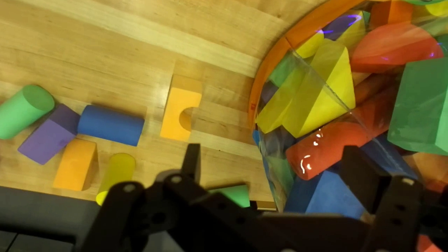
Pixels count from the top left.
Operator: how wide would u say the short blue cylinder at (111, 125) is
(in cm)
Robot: Around 3.9 centimeters
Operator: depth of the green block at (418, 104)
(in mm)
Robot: Around 209 millimeters
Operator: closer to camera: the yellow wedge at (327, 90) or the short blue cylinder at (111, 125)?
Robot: The yellow wedge
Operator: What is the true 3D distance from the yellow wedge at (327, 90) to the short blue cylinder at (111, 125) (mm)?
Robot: Around 253 millimeters
